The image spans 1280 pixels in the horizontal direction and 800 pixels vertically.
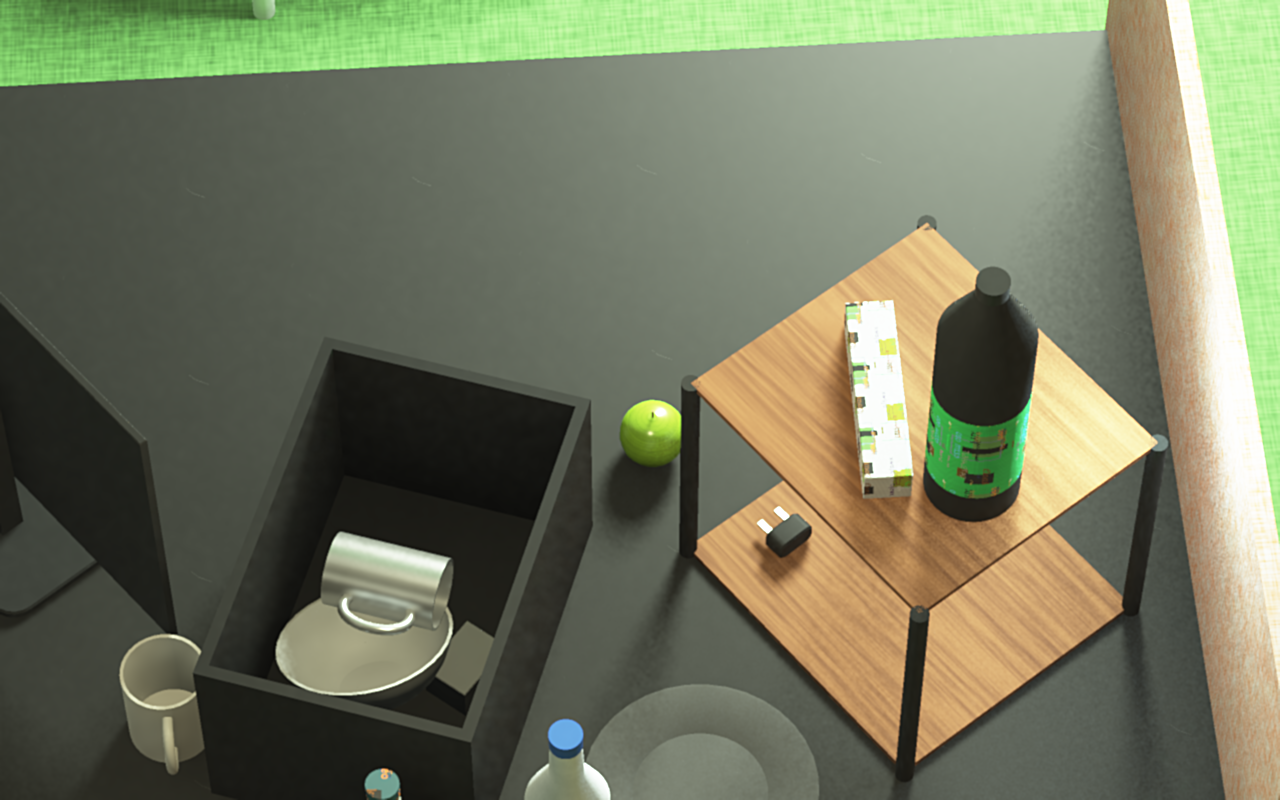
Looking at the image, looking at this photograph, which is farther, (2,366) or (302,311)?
(302,311)

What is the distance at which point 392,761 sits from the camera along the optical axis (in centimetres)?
418.0

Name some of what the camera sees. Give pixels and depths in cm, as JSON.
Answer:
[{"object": "box", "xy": [462, 668], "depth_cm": 435.7}]

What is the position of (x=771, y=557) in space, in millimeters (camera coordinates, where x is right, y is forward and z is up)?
(126, 4468, -151)

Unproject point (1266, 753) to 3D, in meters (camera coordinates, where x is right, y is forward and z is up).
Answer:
(0.551, 4.087, -0.311)

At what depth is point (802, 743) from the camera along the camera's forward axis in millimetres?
4345

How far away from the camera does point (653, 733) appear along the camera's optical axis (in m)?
4.36

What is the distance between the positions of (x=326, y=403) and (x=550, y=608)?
0.29 metres

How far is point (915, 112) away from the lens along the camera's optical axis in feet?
15.67

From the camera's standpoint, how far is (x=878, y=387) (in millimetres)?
4197

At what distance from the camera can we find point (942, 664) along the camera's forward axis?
14.441 feet

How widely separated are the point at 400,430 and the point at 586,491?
18.8 cm

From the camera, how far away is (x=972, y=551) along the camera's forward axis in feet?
13.58

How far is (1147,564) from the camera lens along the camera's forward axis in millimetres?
4472

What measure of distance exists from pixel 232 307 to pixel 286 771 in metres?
0.59

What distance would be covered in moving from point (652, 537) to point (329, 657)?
1.121 ft

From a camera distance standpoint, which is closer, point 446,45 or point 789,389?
point 789,389
